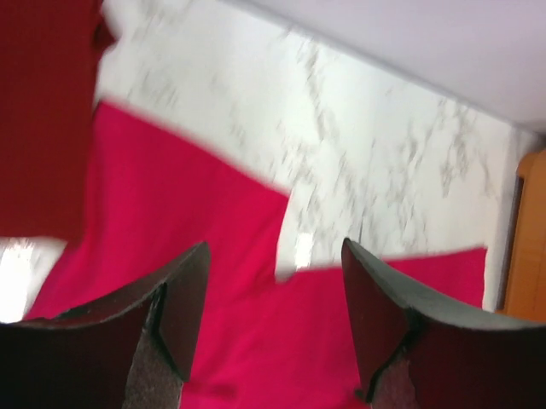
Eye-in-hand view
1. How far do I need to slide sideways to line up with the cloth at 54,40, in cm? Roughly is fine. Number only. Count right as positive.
-15
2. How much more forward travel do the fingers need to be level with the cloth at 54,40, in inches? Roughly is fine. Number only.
6
